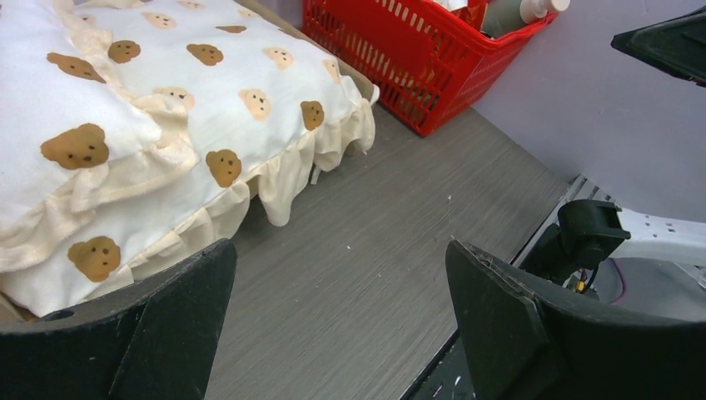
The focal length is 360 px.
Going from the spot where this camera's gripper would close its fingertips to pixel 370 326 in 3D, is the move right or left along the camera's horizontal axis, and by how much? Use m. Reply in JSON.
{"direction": "right", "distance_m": 0.027}

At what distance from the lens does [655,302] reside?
2.147 feet

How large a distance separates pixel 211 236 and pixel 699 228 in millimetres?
651

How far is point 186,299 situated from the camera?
0.326ft

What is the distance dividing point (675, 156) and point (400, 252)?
22.99 inches

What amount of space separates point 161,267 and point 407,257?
0.35 metres

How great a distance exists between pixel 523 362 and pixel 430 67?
2.019 feet

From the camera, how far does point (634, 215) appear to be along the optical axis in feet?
1.68

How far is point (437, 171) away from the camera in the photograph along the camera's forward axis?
69.8cm

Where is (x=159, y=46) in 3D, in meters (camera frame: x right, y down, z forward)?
(-0.208, -0.166, 0.383)

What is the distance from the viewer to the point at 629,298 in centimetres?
64.4

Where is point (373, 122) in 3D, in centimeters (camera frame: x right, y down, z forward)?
(3.1, -12.2, 55.9)

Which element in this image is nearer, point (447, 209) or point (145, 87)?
point (145, 87)

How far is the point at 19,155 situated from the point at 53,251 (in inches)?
2.84

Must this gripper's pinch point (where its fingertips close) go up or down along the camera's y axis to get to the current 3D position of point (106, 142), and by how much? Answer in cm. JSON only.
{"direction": "up", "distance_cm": 6.1}

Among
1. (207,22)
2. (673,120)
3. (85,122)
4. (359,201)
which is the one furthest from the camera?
(673,120)

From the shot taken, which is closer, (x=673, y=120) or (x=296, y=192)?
(x=296, y=192)

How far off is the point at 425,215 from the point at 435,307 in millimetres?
165

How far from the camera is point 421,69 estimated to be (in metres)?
0.64

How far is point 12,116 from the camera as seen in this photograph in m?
0.24

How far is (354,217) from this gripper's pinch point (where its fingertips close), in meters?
0.43

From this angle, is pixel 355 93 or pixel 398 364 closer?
pixel 398 364

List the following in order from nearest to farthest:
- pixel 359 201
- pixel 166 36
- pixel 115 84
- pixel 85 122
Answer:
pixel 85 122, pixel 115 84, pixel 166 36, pixel 359 201

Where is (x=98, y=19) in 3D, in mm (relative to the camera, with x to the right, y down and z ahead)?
(-287, -204, 401)

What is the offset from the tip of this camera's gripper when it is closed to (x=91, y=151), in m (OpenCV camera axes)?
(-0.188, -0.055, 0.110)

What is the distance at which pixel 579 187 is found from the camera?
786mm

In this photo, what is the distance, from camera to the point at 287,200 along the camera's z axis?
1.457ft
